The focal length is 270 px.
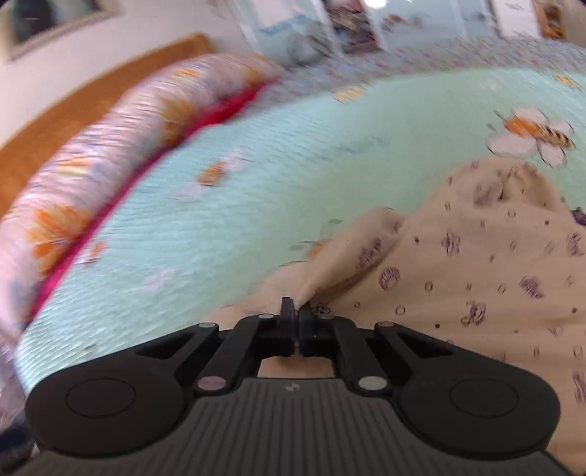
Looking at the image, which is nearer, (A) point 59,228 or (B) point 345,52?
(A) point 59,228

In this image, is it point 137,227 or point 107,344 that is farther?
point 137,227

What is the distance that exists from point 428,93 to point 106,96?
1.210 metres

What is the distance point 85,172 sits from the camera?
531mm

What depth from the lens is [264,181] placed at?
0.402 m

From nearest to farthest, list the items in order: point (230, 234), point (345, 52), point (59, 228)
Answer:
point (230, 234) → point (59, 228) → point (345, 52)

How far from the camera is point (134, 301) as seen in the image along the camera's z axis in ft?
1.030

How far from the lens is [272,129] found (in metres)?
0.594

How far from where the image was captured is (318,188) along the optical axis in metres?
0.329

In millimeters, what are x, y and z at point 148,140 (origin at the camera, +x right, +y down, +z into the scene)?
(-431, -292, 685)

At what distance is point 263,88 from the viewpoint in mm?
1149

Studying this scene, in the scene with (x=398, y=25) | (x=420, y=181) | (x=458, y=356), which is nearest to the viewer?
(x=458, y=356)

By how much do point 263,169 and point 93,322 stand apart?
1.199 feet

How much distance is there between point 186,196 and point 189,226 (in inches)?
4.87

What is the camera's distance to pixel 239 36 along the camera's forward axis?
179.2cm

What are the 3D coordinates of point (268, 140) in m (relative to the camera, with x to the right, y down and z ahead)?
(-0.054, -0.205, 0.538)

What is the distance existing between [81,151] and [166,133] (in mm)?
285

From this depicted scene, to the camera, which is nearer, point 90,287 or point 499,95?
point 499,95

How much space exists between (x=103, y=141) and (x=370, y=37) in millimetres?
2078

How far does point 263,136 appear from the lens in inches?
22.55

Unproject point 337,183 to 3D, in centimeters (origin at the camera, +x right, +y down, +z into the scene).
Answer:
(5.1, -6.7, 31.8)

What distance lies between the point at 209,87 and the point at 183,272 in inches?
33.02

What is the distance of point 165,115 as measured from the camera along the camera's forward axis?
72.8cm
